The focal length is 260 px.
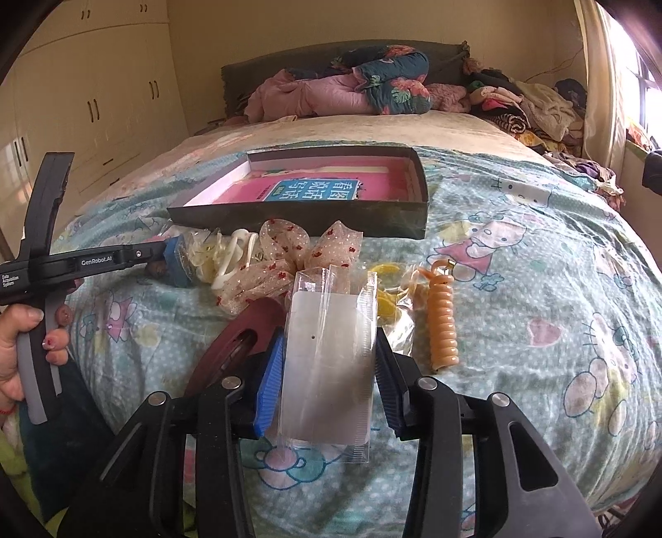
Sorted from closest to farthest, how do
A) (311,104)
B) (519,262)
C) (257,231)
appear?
(519,262) → (257,231) → (311,104)

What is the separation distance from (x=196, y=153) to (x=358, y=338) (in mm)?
914

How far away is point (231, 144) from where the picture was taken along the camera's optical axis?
0.770 m

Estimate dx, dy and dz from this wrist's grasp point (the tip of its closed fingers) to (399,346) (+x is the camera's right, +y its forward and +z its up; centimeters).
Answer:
(4.2, 1.7, -0.9)

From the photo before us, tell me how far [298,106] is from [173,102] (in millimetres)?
2060

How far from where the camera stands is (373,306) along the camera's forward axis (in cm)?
11.6

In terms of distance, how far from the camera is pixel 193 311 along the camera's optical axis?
18.3cm

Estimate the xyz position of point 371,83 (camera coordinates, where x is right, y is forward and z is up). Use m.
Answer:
(0.217, 1.026, 0.957)

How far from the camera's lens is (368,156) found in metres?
0.389

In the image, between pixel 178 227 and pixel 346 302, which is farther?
pixel 178 227

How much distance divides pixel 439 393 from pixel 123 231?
474mm

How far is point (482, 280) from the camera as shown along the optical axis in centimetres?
17.3

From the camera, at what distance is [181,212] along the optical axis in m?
0.263

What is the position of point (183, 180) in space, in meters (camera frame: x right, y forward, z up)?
(-0.296, 0.435, 0.185)

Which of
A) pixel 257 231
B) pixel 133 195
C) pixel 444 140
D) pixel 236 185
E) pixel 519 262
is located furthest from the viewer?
pixel 444 140

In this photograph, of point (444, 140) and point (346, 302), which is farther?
point (444, 140)

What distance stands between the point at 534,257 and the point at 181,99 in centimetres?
333.4

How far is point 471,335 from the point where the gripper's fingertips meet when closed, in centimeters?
9.5

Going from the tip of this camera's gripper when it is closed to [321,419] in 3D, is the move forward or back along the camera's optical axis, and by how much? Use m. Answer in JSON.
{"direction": "back", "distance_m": 0.035}

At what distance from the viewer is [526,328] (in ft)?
0.447

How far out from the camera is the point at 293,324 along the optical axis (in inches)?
4.40

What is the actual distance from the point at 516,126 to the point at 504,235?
152.4 cm

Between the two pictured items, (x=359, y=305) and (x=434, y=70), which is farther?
(x=434, y=70)

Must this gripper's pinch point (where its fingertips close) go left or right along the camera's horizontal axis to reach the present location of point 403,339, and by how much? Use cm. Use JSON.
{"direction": "right", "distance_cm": 4.5}

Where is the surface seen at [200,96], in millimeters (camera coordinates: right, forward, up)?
(-1411, 2040, 1924)

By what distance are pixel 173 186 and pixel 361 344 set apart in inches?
20.34

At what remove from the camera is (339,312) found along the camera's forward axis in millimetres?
113
